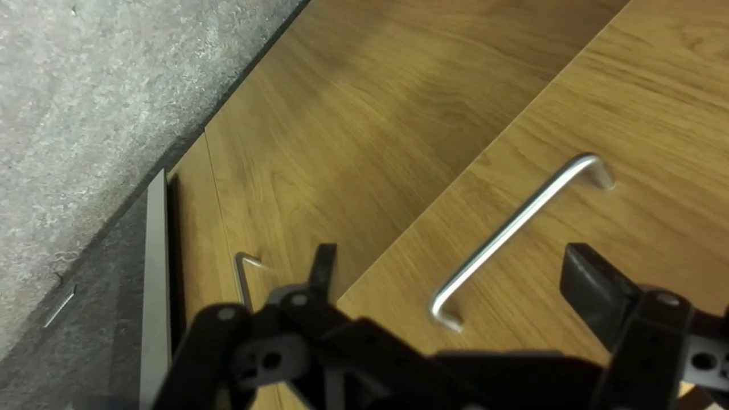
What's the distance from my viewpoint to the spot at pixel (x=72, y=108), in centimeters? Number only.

78

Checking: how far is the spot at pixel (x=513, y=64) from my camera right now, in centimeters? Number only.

33

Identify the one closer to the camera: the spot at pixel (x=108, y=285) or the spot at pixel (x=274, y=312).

spot at pixel (x=274, y=312)

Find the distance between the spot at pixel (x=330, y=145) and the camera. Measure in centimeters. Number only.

45

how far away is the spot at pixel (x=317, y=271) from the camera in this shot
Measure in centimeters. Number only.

13

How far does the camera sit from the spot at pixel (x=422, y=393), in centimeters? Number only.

7

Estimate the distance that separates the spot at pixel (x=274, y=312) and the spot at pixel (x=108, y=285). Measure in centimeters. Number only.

63

